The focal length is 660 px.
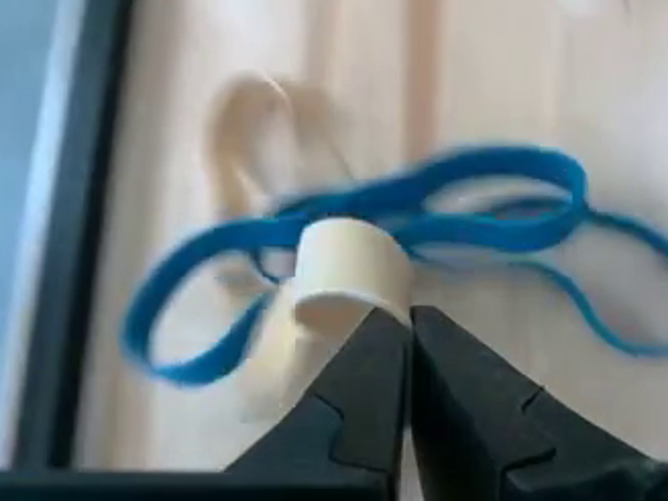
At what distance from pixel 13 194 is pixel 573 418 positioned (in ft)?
5.28

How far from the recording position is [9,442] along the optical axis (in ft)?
0.87

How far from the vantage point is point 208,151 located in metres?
0.26

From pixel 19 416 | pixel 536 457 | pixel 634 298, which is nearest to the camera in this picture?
pixel 536 457

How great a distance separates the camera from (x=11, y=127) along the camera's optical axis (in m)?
1.52

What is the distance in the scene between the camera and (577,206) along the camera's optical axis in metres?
0.20

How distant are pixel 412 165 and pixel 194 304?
0.10 m

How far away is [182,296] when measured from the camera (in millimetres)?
266

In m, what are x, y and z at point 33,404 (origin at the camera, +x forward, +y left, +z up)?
(0.268, 0.120, -0.061)

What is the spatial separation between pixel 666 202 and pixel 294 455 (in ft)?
0.62

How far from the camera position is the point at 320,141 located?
0.26 metres

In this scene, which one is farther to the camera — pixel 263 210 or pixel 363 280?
pixel 263 210

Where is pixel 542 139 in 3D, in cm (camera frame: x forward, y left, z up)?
(22.8, -7.3, 3.9)

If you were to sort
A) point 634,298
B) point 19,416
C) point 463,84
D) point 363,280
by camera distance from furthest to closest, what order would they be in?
1. point 19,416
2. point 463,84
3. point 634,298
4. point 363,280

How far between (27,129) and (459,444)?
1624mm

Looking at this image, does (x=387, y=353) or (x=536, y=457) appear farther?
(x=387, y=353)

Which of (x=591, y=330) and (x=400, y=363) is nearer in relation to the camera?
(x=400, y=363)

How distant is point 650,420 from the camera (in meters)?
0.20

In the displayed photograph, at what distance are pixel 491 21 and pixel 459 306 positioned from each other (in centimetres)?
10.6

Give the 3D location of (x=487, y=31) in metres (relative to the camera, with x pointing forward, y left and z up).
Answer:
(0.241, -0.057, 0.082)

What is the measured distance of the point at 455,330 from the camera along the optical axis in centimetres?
9.5

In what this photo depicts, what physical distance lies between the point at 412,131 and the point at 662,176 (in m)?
0.09

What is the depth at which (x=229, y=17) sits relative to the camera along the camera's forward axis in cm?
28.2
